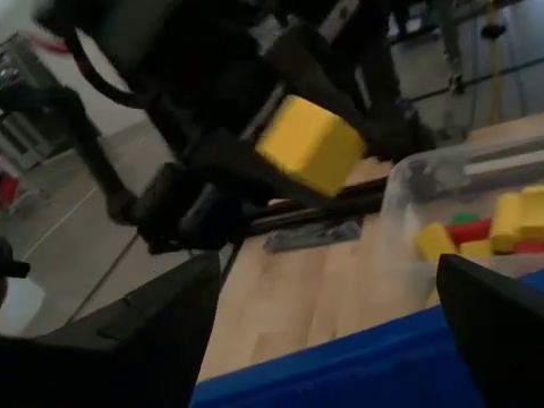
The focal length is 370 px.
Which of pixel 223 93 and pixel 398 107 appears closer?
pixel 223 93

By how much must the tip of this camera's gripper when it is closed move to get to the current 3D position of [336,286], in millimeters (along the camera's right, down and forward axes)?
(84, 110, 461)

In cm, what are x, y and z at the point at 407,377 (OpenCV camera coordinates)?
(8.8, 11.3, 23.2)

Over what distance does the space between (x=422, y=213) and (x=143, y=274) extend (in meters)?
2.092

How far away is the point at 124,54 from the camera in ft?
0.604

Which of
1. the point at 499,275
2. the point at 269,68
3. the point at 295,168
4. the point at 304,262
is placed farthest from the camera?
the point at 304,262

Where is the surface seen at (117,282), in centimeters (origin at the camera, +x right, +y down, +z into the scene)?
(-97.9, 50.2, 238.2)

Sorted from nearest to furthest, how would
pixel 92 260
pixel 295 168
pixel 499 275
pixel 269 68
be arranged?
1. pixel 499 275
2. pixel 295 168
3. pixel 269 68
4. pixel 92 260

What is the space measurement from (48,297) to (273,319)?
2633mm

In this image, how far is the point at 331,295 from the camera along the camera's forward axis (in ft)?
1.837

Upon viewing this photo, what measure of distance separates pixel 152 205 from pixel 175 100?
0.059 m

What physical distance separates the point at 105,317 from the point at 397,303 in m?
0.480

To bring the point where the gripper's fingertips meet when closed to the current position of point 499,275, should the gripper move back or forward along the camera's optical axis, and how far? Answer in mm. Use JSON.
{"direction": "back", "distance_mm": 25}

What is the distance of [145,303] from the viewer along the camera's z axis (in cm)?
7.4

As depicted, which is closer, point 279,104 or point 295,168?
point 295,168

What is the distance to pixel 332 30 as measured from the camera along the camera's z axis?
0.213 m

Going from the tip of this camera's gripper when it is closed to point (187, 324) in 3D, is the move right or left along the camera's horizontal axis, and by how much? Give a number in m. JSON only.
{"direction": "left", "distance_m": 0.036}

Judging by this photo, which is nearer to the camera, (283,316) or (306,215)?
(283,316)

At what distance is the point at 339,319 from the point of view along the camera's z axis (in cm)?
51.6

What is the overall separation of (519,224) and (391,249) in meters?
0.131

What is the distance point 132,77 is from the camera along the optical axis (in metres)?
0.187

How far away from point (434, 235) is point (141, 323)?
42.6 cm

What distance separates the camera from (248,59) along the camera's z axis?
0.683 ft

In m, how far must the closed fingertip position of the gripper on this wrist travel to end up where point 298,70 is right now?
0.120

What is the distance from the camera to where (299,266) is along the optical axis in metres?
0.645

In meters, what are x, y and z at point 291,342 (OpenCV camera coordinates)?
(0.029, 0.200, 0.525)

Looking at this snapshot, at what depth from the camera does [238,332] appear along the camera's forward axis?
59.5cm
